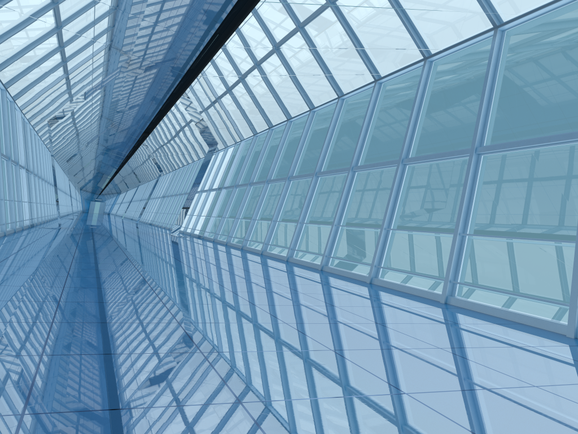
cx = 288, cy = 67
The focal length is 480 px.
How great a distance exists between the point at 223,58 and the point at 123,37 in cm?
181

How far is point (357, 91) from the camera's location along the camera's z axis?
12961 mm

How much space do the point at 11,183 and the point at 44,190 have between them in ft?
14.9

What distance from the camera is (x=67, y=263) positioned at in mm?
7950

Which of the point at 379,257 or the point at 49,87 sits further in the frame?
the point at 49,87

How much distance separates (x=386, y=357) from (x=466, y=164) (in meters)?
45.4

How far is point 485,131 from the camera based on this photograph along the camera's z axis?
772 cm

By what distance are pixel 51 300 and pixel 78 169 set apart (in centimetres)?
4203

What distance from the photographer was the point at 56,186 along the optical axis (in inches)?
825

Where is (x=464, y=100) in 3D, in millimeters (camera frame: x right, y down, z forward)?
(17610, 3252, 48019)

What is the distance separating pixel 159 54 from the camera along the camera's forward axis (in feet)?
29.0

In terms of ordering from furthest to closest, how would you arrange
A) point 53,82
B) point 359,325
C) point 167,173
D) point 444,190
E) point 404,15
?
point 444,190 > point 167,173 > point 53,82 > point 404,15 > point 359,325

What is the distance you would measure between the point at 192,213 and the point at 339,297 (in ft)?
53.4

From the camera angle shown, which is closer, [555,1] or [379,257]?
[555,1]

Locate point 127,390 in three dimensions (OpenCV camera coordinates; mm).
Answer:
(-845, 1691, 2506)

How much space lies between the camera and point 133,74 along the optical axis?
10.5 meters

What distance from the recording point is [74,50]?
32.6 feet

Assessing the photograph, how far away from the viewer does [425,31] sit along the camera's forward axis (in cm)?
824

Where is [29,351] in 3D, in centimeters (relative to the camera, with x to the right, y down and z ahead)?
(-165, 180, 305)

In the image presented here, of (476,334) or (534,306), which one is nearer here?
(476,334)

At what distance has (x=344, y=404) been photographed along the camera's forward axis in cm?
254

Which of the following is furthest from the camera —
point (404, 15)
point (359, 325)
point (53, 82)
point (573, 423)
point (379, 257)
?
point (53, 82)

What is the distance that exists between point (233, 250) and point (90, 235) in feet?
18.2
